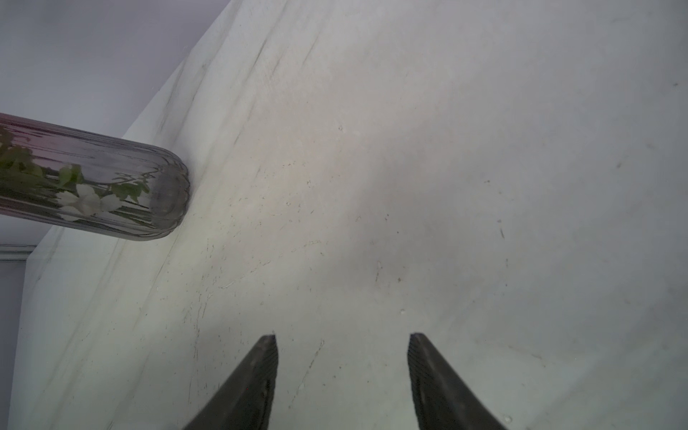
- End effector frame, image vertical: up or down toward the dark vase?
= up
- Align with the dark vase: left or right?
= left
